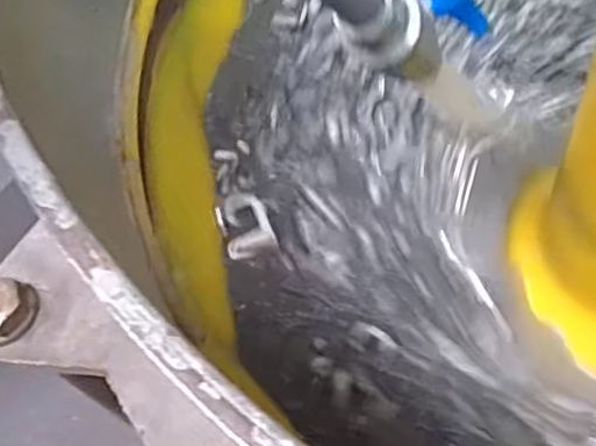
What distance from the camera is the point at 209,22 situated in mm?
495

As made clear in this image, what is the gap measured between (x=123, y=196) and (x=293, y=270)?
13.0cm

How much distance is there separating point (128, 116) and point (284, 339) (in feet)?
0.488

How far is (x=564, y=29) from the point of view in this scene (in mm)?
621

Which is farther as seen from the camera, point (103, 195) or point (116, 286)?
point (103, 195)

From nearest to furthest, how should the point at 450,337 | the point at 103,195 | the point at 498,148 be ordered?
the point at 103,195 < the point at 450,337 < the point at 498,148

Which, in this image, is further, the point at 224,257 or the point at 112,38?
the point at 224,257

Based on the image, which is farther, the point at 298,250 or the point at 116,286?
the point at 298,250

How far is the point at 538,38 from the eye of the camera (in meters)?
0.620

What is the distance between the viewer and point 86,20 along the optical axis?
36.8 cm

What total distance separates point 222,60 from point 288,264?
16.3cm

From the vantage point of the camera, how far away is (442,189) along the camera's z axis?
1.927 feet

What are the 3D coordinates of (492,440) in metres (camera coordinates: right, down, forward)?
(0.105, 0.118, 0.379)

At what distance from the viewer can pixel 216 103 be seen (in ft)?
1.602

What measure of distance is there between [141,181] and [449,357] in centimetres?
20.3

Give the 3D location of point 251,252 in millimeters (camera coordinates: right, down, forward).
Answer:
(-28, 18, 442)

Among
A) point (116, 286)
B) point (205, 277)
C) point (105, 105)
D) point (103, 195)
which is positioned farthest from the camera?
point (205, 277)

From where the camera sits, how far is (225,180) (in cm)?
47.2

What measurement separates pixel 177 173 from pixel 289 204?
7.6 cm

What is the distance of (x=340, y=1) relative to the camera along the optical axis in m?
0.304

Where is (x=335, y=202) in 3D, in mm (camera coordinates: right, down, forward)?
(24, -13, 459)

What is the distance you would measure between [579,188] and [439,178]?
0.121 m

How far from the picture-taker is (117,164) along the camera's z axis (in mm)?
350
